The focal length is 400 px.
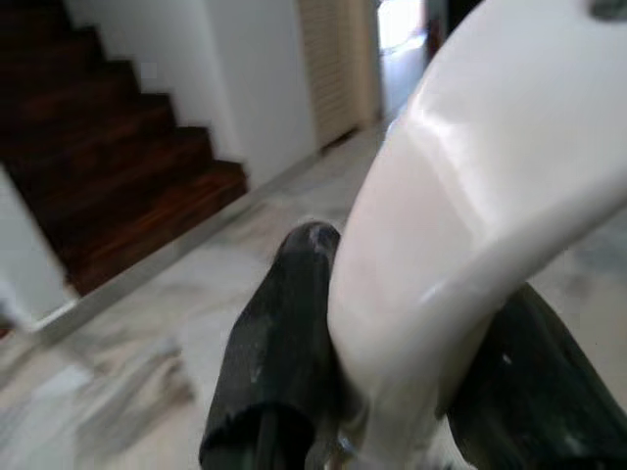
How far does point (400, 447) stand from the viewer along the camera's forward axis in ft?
0.228

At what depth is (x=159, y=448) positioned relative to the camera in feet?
2.657

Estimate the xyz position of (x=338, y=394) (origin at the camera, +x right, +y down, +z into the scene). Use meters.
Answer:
(0.004, 0.026, 0.062)

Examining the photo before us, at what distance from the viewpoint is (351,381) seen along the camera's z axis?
0.197ft

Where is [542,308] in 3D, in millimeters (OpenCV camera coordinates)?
(38, 13, 66)

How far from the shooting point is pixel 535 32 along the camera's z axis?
0.053m

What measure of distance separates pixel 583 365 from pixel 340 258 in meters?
0.042

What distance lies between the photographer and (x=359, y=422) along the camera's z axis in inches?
2.58

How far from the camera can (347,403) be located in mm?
63

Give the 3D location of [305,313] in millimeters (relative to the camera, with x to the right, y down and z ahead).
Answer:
(-1, 13, 61)

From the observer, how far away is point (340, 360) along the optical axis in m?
0.061

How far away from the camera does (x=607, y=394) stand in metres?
0.063

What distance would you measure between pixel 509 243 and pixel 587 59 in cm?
2.5

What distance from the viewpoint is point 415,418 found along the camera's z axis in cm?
6.3
